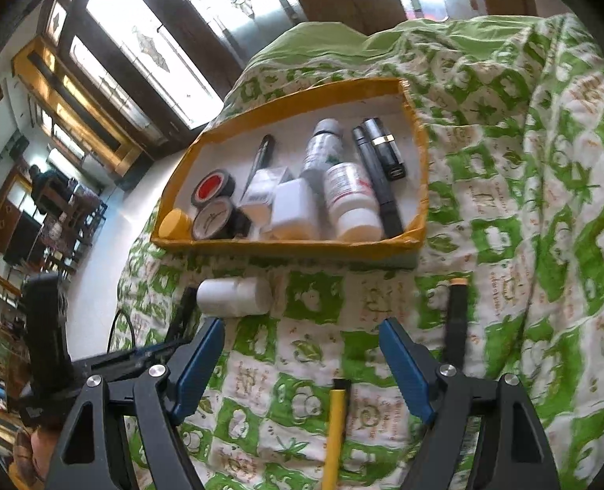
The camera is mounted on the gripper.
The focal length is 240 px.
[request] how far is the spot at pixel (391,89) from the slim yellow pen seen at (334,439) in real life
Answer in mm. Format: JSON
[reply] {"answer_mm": 302}
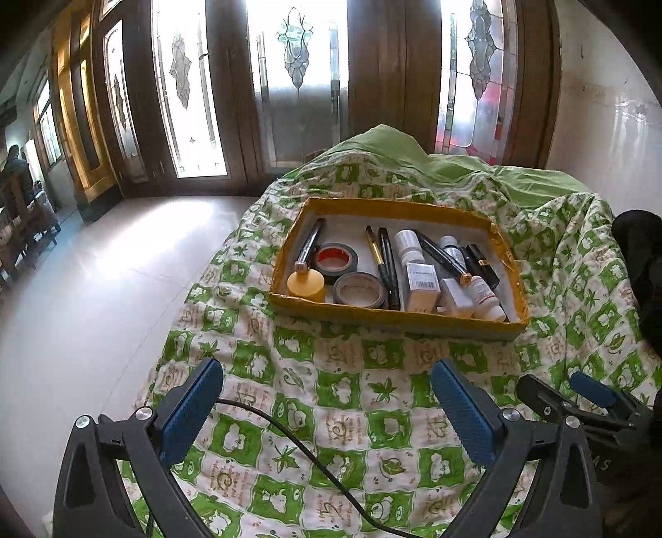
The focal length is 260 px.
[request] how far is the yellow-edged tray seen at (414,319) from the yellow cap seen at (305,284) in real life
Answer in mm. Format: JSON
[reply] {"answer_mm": 116}
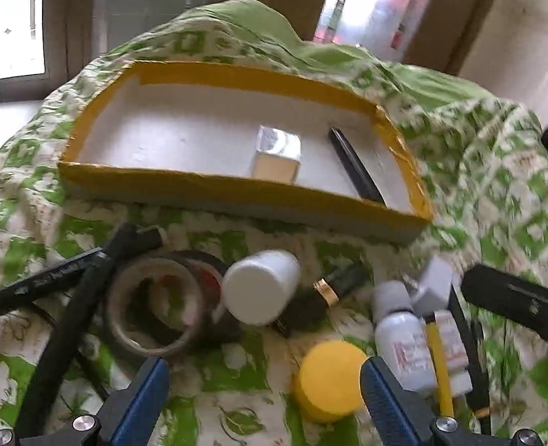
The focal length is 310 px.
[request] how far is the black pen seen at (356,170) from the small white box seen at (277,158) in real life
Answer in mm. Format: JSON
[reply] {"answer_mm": 97}
